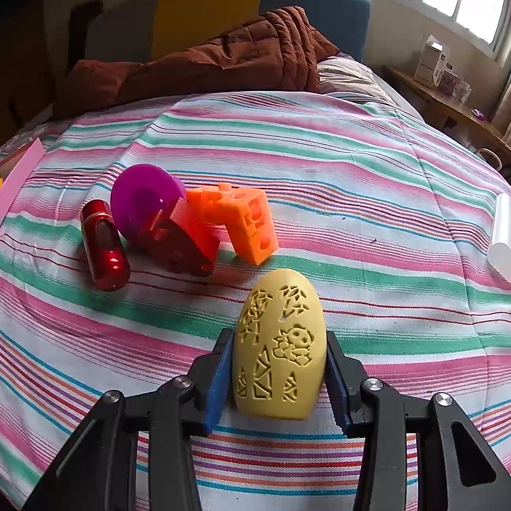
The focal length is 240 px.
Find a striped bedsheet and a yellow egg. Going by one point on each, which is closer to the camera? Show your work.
Striped bedsheet: at (383, 209), depth ~ 18.6 cm
Yellow egg: at (279, 334), depth ~ 9.7 cm
Compare the depths: 9.7 < 18.6
Answer: yellow egg
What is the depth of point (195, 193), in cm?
13.7
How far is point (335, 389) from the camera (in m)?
0.083
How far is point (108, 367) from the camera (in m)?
0.100
